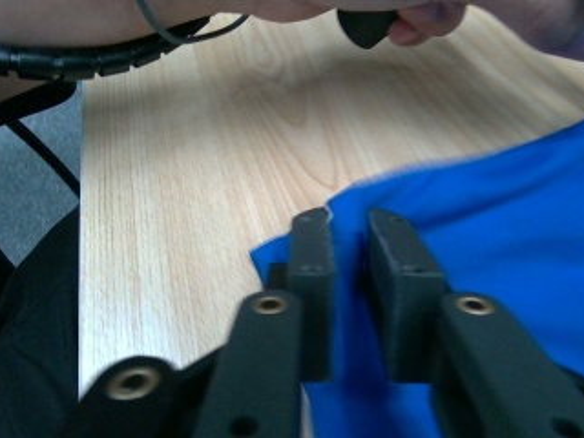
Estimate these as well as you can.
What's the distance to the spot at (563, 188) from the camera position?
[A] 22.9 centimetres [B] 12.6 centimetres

B

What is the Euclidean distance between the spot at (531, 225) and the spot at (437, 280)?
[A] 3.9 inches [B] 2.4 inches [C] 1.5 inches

B

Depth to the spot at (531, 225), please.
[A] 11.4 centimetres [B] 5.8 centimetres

A

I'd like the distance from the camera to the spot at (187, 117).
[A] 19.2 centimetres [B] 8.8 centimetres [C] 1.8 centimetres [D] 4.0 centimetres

A

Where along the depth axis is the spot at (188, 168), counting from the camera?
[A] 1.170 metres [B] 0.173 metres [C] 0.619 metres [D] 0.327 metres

B

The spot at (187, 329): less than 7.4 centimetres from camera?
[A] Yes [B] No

B

